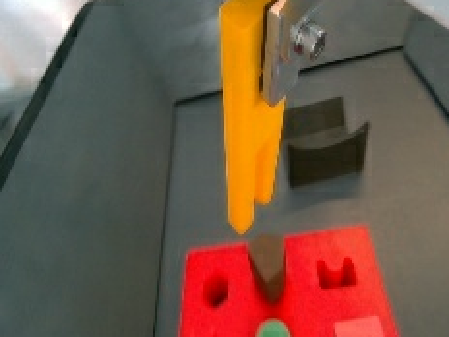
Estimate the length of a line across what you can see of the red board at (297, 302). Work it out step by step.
Real size: about 22.9 cm
Opposite edges: (182, 302), (388, 302)
Size in the image = 388 - 182 = 206 px
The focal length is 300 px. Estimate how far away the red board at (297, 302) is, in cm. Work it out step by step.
Distance from the camera = focal length * real size / size in the image = 300 * 22.9 / 206 = 33.3 cm
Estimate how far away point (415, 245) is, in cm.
40.3
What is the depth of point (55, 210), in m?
0.375
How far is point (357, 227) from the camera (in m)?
0.375
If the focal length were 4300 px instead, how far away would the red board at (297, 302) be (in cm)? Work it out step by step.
Distance from the camera = focal length * real size / size in the image = 4300 * 22.9 / 206 = 478.0 cm
